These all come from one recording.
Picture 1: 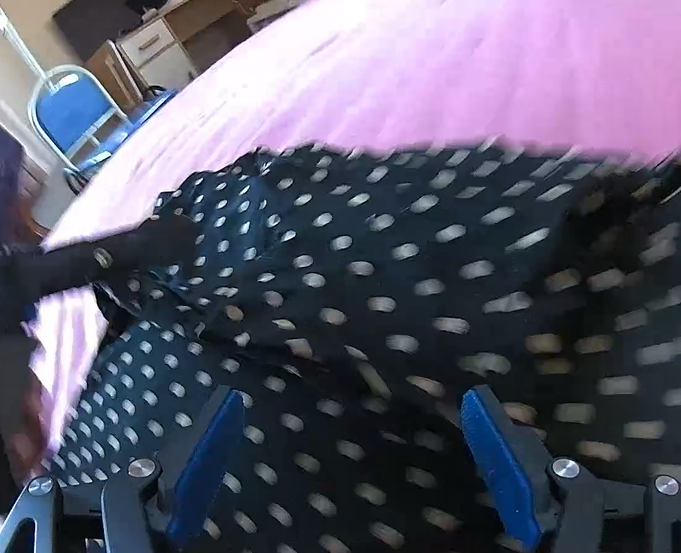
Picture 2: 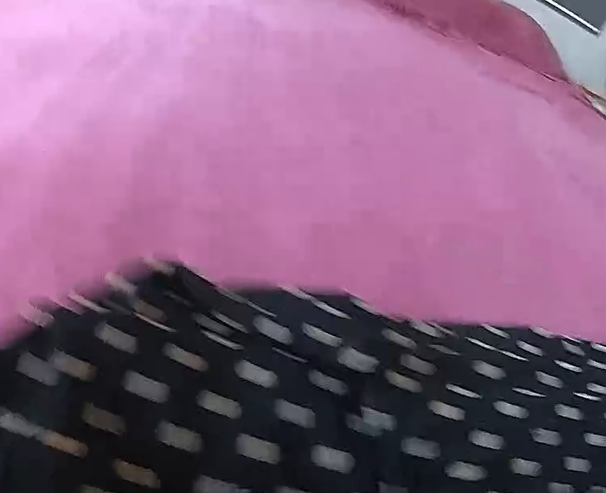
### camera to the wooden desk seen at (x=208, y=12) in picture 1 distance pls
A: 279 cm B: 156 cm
B

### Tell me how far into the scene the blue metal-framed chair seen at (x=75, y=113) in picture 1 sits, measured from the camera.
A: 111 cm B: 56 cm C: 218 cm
A

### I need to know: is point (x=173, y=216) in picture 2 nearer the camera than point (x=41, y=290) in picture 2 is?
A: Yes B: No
B

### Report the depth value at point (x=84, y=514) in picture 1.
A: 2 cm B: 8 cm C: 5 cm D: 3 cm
C

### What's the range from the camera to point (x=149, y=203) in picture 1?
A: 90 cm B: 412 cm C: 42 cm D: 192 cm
C

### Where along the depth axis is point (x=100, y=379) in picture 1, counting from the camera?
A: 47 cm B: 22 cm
B

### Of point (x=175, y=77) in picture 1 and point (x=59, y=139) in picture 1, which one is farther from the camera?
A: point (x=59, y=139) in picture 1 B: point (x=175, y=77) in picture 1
B

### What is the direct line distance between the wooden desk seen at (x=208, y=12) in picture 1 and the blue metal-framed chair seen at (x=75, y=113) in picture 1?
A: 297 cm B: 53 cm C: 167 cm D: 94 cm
D

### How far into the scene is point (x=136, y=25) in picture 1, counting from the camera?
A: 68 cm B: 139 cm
B

